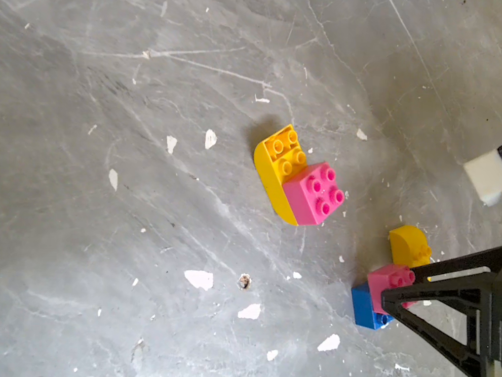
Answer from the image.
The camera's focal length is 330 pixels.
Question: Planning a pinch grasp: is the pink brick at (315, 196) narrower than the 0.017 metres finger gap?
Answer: No.

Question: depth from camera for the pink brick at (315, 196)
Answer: 22.6 centimetres.

